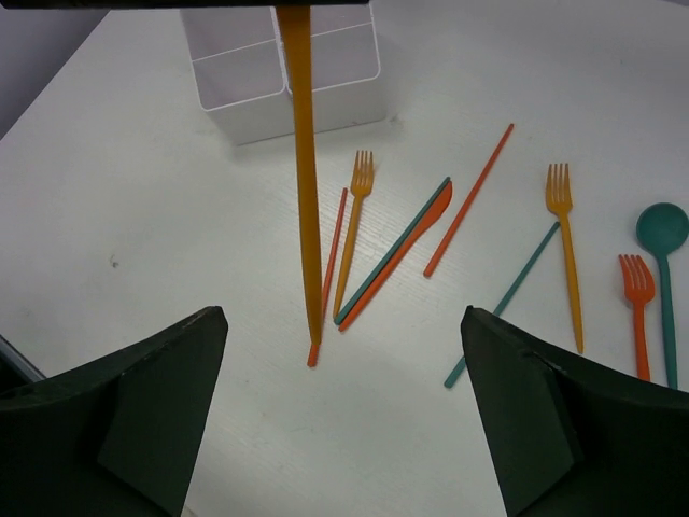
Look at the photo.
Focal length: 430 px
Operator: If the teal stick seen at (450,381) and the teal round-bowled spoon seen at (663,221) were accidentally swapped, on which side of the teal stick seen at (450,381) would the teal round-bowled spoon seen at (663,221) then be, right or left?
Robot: left
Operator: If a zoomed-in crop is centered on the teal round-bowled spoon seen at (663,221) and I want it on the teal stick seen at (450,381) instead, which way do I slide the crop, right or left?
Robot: left
